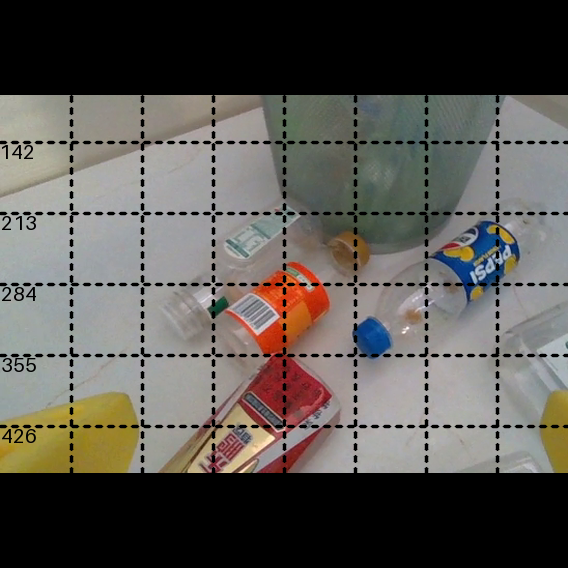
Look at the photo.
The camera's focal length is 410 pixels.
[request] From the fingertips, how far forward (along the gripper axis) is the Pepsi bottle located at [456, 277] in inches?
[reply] 9.3
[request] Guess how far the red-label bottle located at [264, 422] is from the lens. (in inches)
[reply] 10.3
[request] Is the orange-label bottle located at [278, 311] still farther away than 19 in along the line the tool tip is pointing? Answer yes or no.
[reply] no
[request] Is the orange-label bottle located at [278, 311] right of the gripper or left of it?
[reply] left
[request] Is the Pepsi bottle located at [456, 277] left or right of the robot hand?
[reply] right
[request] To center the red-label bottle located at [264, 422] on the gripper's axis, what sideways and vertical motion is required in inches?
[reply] 1.8 to the left; 5.3 down
